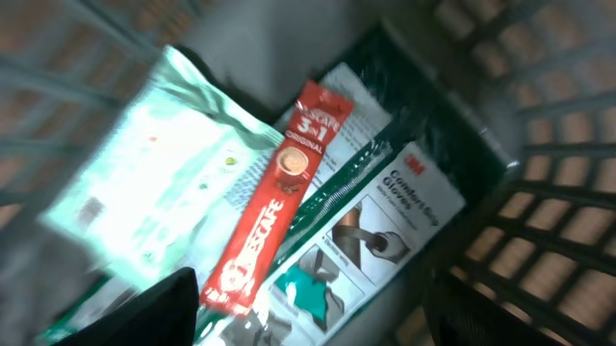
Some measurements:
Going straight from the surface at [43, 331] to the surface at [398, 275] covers 23.7 centimetres.
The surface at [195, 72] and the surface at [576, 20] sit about 20.0 centimetres from each other.
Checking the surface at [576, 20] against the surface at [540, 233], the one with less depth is the surface at [576, 20].
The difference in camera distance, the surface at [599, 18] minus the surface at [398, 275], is -7.6 centimetres.
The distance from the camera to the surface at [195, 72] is 18.9 centimetres.
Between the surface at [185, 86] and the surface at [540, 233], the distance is 22.4 centimetres.
